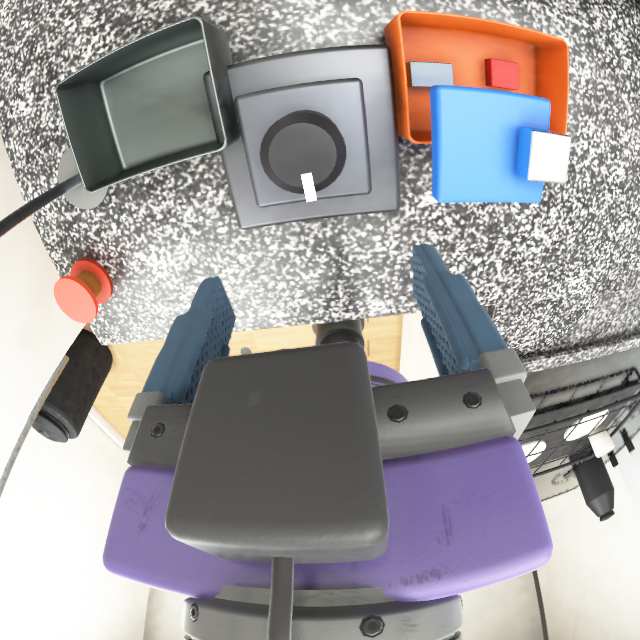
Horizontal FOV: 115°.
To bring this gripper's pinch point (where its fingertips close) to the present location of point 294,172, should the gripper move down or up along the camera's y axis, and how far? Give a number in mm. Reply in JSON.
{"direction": "up", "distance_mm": 96}

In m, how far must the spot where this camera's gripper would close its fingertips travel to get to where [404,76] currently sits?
0.23

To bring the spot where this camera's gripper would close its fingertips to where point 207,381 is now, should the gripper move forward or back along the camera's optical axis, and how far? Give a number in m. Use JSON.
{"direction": "back", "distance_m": 0.103}

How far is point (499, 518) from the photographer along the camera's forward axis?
43 millimetres

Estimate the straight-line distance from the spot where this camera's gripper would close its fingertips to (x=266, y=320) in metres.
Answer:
0.36

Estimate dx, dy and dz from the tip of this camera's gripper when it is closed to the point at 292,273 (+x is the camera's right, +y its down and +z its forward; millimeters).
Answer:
(-38, -48, 295)

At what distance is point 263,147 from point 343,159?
0.06 m

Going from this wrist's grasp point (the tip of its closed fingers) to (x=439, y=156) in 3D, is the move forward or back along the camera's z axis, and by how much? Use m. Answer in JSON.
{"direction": "forward", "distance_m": 0.058}

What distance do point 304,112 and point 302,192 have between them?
66mm

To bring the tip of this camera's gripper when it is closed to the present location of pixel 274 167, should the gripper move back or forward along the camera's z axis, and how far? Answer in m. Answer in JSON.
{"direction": "forward", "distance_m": 0.068}

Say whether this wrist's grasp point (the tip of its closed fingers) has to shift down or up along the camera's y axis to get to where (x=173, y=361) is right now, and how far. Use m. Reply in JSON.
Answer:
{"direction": "down", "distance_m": 0.034}

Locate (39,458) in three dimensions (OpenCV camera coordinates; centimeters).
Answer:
(-226.9, 112.0, 168.7)

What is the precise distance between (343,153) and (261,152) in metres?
0.06

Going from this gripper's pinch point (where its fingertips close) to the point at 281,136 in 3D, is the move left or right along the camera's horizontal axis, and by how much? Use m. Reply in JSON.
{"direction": "left", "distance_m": 0.028}

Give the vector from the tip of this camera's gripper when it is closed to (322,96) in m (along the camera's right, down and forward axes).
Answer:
(0.003, -0.182, 0.080)

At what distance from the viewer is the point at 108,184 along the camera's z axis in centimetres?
26.8

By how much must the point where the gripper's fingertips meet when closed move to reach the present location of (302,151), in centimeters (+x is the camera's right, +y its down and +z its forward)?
(-1.2, -10.8, 6.0)

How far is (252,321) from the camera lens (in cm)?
51.0

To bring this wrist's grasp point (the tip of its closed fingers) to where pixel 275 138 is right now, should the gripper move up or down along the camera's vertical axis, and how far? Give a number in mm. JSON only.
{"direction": "up", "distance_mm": 117}

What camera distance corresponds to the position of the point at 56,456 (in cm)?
188.0
